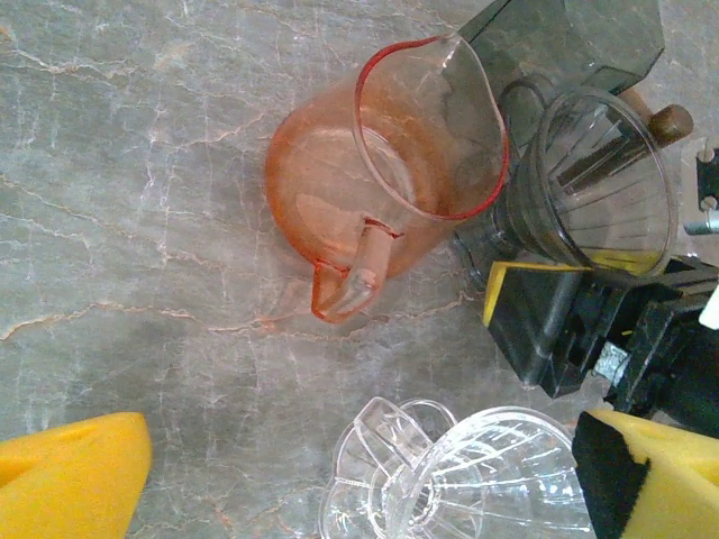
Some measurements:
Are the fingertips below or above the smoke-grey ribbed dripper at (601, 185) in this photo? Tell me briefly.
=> In the photo, the fingertips are below the smoke-grey ribbed dripper at (601, 185).
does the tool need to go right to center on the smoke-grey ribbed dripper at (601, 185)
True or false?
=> true
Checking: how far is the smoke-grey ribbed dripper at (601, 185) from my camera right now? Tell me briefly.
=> 10.4 in from the camera.
